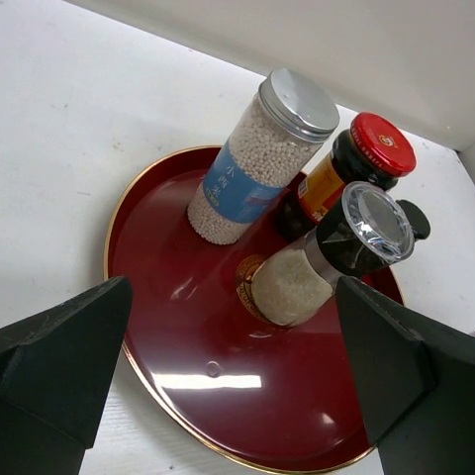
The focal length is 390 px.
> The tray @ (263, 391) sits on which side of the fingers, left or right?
right
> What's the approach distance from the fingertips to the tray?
about 1.9 centimetres
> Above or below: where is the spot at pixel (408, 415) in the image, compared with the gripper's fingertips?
below
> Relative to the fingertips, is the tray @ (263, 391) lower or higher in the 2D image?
lower
